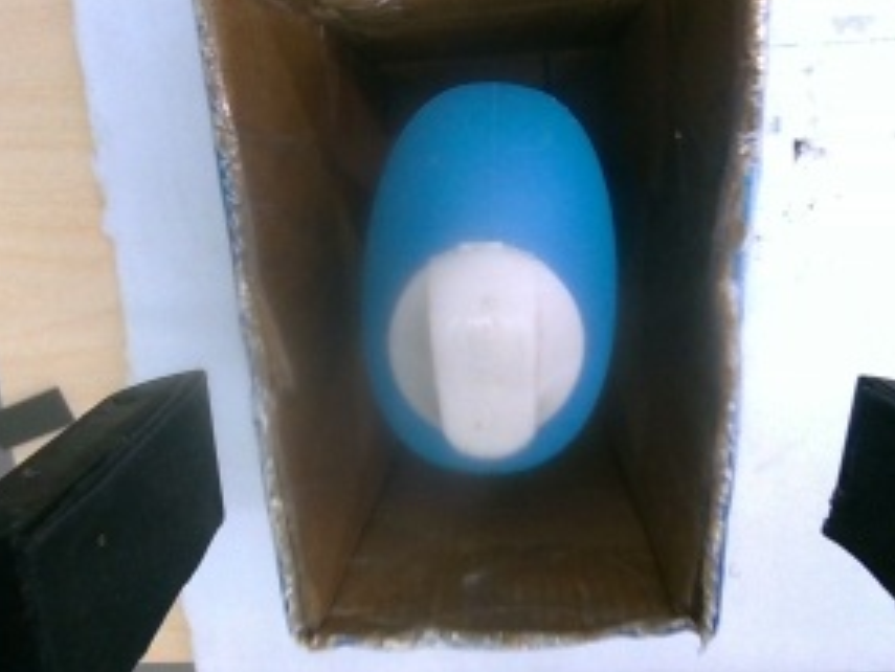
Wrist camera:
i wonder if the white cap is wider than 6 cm No
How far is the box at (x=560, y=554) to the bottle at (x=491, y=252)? Roughly 11.2 cm
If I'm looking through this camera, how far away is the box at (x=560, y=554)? Roughly 19.5 cm
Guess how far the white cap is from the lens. Roughly 10.7 cm
